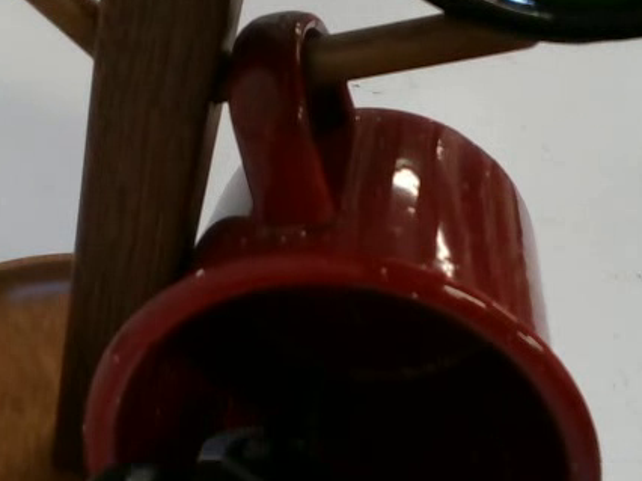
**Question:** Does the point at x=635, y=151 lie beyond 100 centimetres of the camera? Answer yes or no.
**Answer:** no

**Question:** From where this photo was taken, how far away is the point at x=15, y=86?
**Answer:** 42.5 centimetres

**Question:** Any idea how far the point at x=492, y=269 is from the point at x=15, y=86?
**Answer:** 31.6 centimetres

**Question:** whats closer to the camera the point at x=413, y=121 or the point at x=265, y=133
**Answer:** the point at x=265, y=133

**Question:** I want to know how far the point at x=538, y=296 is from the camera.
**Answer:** 18.5 centimetres

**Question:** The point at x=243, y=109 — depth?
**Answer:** 17.4 centimetres

